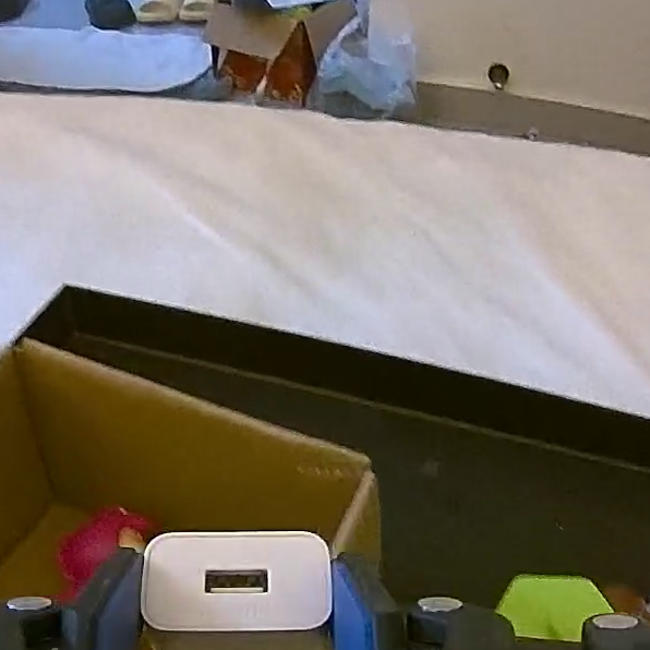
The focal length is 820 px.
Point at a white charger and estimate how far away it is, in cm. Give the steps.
Location: (254, 580)
Endpoints: (236, 532), (236, 632)
Size in the image = 632 - 532 = 100 px
Physical size ≈ 1.6 cm
Depth = focal length × physical size / size in the image = 820 × 1.6 / 100 = 13.1 cm
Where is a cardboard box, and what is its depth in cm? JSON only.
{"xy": [53, 437], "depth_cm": 32.7}
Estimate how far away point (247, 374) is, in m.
0.421
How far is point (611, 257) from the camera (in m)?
0.473
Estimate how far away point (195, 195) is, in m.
0.541
